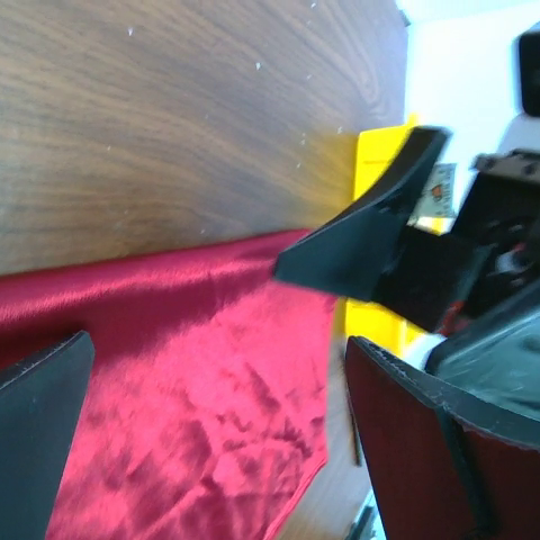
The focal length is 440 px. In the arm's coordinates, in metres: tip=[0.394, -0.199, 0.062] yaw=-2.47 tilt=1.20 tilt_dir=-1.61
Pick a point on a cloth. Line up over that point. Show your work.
Cloth: at (200, 441)
Where the gripper would land: (109, 331)
Error right in the image ≈ 0.068 m
Error up in the image ≈ -0.073 m
Image right, in the arm's axes = (cos(yaw), sin(yaw)) = (cos(-2.47), sin(-2.47)) = (-0.783, -0.622)
Image up, in the arm's axes = (-sin(yaw), cos(yaw)) = (0.622, -0.783)
Move = error right × image right + error up × image up = 0.068 × (-0.783, -0.622) + (-0.073) × (0.622, -0.783) = (-0.099, 0.015) m
Goal = tip + move = (0.394, -0.199) + (-0.099, 0.015) = (0.295, -0.184) m
Distance to move = √((-0.099)² + 0.015²) = 0.100 m
Lined up to begin with (within 0.02 m)? 0.100 ≥ 0.02, so no
